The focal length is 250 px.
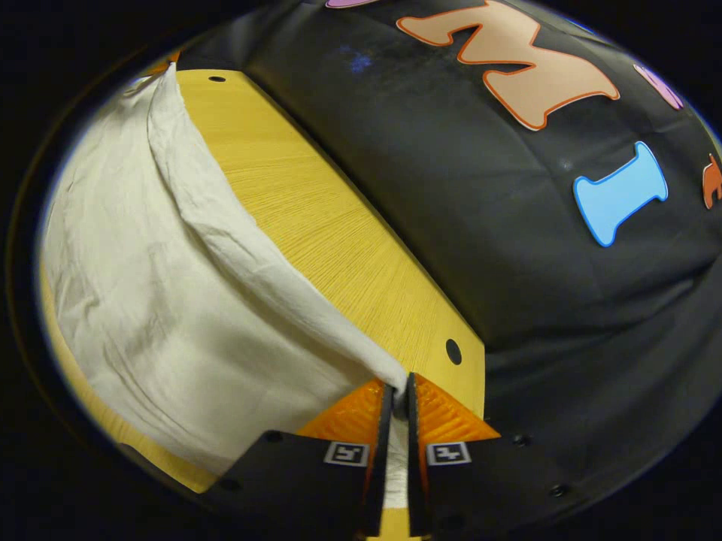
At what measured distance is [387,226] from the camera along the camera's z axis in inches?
18.06

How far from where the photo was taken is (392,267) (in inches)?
15.17

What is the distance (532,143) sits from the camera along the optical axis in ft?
0.79

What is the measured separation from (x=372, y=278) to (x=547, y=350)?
1.783 ft

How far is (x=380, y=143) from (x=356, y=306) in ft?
1.00

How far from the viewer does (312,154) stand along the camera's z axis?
1.346 ft

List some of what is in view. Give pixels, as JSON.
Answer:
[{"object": "trousers", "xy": [144, 300]}]

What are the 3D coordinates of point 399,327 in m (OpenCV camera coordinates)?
(0.051, 0.088, 0.311)

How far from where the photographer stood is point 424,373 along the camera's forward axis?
0.953 ft

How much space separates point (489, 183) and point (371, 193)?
0.21 meters

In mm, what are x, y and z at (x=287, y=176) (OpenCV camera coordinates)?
(-113, -155, 320)

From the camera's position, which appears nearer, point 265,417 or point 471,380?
point 265,417

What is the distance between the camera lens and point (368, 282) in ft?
1.05

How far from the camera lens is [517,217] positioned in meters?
0.32

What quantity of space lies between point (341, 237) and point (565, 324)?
0.54 metres

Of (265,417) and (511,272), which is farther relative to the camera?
(511,272)

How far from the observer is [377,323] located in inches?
11.20
